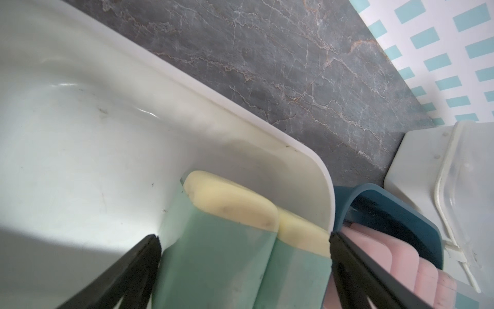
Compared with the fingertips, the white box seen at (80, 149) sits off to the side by 0.115 m to the left.
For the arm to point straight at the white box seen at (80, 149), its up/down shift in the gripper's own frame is 0.034 m up.
